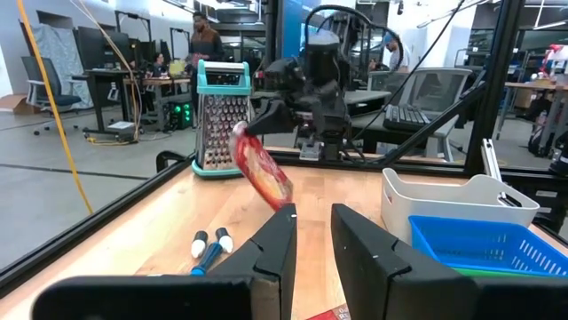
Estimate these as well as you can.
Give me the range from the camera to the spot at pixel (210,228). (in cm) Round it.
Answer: 46cm
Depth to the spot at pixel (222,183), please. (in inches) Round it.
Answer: 25in
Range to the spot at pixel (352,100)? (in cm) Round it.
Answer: 119cm
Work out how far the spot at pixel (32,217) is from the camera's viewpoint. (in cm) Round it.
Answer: 201cm
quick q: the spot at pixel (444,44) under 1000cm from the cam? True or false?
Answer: true
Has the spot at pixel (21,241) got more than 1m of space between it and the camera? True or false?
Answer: true
